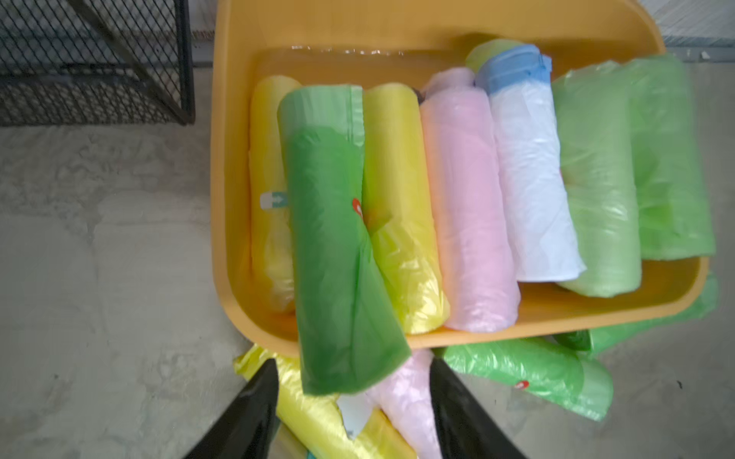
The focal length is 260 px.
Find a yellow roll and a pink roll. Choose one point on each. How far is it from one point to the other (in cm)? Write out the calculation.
Yellow roll: pixel (396, 201), depth ≈ 13.8 cm
Pink roll: pixel (476, 255), depth ≈ 14.2 cm
Offset in the image plane ≈ 5.3 cm
Depth offset = 14.2 − 13.8 = 0.4 cm
Total distance = √(offset in the image plane² + depth offset²) = √(5.3² + 0.4²) = 5.3 cm
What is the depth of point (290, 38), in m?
0.214
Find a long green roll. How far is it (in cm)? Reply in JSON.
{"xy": [353, 345], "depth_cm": 10.8}
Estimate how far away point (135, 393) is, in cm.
18.3
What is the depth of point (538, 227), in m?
0.156
